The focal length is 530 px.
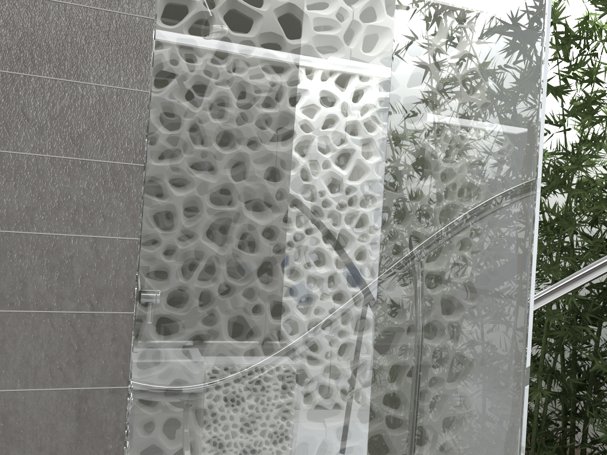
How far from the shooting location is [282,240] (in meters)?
1.03

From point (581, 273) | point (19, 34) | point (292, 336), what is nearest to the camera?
point (19, 34)

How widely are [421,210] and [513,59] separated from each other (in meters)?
0.42

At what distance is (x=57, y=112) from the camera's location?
90cm

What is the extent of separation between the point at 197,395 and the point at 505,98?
3.01 ft

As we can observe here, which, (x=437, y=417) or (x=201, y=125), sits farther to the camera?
(x=437, y=417)

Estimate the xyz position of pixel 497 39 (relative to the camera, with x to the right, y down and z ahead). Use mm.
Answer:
(438, -424, 1187)

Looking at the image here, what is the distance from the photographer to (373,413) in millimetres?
1098

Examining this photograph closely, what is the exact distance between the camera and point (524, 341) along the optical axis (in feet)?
3.99

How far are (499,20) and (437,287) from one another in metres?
0.62

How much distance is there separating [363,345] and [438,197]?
0.36 meters

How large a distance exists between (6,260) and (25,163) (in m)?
0.17

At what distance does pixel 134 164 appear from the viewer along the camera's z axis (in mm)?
944

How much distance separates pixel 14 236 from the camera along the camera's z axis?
0.88 m

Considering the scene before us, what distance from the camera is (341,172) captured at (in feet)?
3.51

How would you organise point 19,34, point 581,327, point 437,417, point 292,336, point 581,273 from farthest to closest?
point 581,327 > point 581,273 > point 437,417 > point 292,336 > point 19,34

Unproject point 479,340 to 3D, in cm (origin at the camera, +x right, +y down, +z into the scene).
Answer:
(39, 25, 118)

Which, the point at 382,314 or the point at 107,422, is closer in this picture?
the point at 107,422

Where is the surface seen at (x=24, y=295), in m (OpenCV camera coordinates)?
(-0.47, 0.12, 0.89)

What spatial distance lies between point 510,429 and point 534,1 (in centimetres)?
99

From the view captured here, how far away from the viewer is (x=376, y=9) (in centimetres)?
109

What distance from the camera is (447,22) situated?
3.76 ft

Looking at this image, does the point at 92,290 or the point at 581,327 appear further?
the point at 581,327
